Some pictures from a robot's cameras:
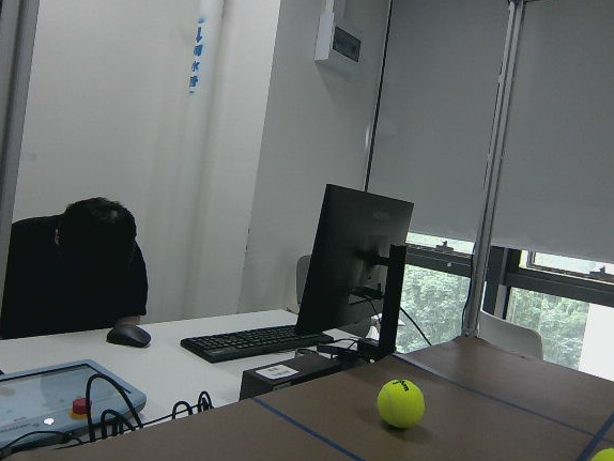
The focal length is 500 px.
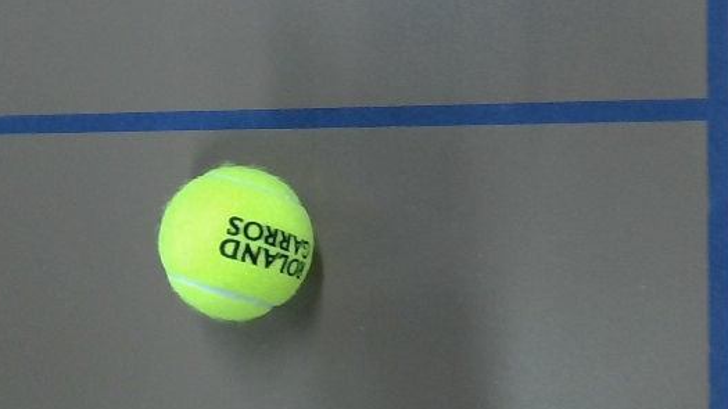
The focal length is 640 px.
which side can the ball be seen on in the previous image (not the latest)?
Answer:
Right
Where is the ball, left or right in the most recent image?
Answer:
Left
